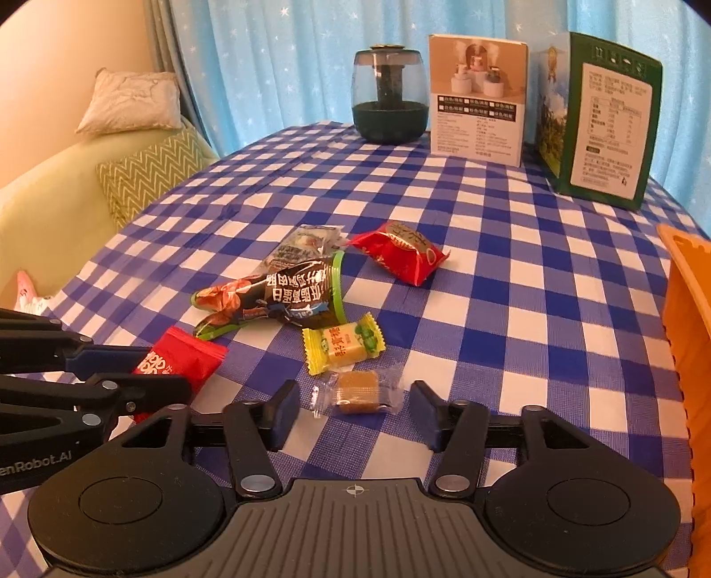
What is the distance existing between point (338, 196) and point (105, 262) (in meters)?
0.281

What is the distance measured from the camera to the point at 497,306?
0.209m

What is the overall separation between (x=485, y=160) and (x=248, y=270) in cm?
34.7

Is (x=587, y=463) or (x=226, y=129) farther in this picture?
(x=226, y=129)

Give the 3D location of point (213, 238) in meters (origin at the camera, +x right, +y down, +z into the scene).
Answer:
(-0.141, -0.071, 0.310)

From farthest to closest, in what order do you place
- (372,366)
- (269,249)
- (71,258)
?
(71,258) → (269,249) → (372,366)

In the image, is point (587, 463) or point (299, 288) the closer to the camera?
point (587, 463)

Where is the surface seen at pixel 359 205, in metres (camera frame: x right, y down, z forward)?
(0.005, -0.102, 0.320)

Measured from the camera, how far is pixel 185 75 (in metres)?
0.998

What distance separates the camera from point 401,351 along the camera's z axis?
0.191 m

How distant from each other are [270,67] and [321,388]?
3.618ft

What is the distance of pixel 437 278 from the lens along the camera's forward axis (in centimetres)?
23.4

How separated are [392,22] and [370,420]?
0.816 metres

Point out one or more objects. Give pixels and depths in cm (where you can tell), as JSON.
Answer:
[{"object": "pale packet", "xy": [302, 242], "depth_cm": 24.8}, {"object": "yellow candy", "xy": [342, 347], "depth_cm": 18.4}, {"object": "clear-wrapped brown candy", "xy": [358, 391]}, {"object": "long dark snack packet", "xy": [276, 296], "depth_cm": 19.7}, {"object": "red packet", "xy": [398, 251], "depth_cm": 22.4}]

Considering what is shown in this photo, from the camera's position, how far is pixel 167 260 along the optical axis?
11.49 inches

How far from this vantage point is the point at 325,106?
84.3cm

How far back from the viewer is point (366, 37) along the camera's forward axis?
2.022 feet

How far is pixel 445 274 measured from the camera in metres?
0.236
